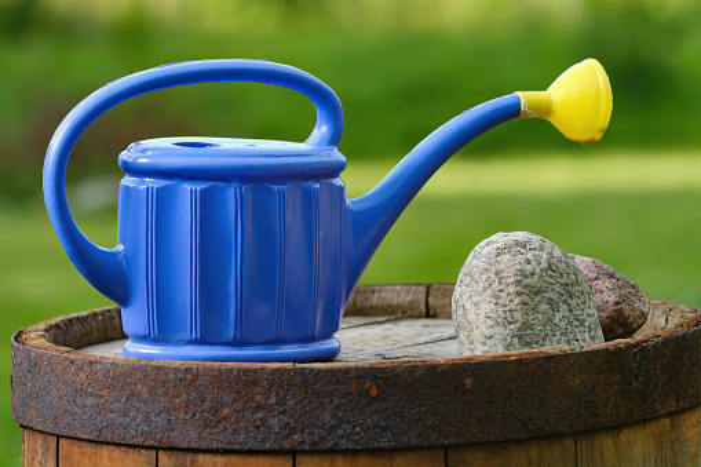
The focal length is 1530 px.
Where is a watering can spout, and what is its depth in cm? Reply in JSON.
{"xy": [431, 153], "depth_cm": 136.7}
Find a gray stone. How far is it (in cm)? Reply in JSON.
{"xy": [522, 298], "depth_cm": 128.0}
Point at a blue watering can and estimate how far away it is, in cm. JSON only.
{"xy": [263, 212], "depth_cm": 123.7}
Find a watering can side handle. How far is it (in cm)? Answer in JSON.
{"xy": [149, 81], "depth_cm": 124.7}
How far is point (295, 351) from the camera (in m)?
1.274
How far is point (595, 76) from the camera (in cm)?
134.9
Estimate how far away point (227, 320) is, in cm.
124.5
